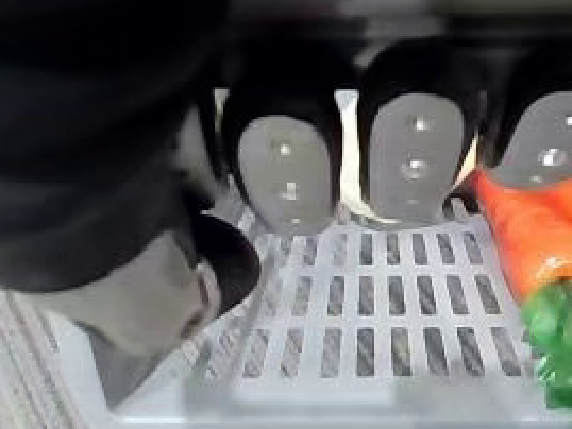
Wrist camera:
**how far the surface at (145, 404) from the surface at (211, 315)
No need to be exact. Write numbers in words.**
Seven inches.

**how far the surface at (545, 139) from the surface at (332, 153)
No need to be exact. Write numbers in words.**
One inch.

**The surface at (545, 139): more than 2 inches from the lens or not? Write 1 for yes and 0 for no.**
1

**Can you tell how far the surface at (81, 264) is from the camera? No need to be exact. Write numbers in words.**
Three inches.

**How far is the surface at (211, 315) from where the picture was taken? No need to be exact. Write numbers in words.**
Four inches.

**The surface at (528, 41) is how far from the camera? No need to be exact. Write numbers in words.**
Three inches.

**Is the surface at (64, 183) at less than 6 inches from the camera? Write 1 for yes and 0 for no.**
1

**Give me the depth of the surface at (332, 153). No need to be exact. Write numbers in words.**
Three inches.

